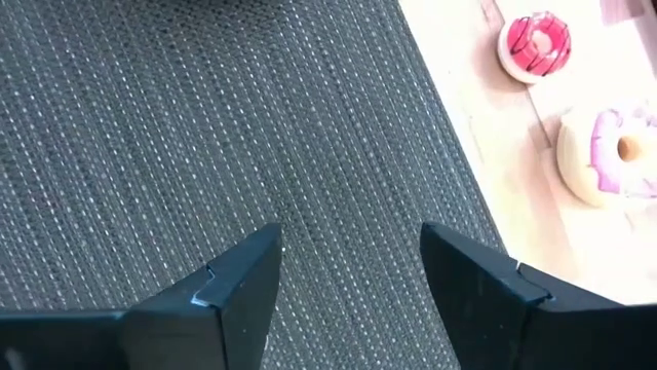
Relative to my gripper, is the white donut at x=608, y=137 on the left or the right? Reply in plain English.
The white donut at x=608, y=137? right.
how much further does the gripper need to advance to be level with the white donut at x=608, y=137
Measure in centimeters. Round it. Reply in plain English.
Around 12cm forward.
